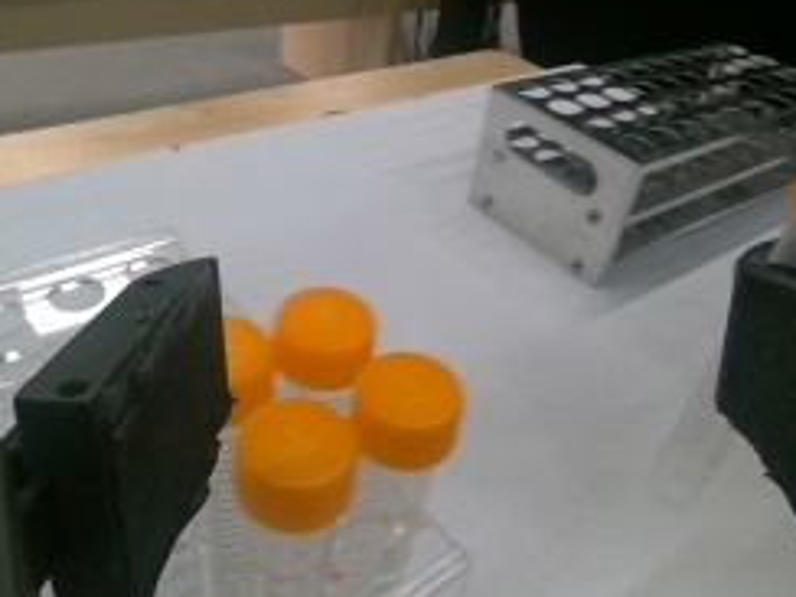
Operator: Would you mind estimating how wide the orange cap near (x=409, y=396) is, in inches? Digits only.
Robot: 0.8
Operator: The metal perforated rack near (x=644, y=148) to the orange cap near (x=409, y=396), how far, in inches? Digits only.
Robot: 10.5
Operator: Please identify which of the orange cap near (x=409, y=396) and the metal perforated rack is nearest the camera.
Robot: orange cap
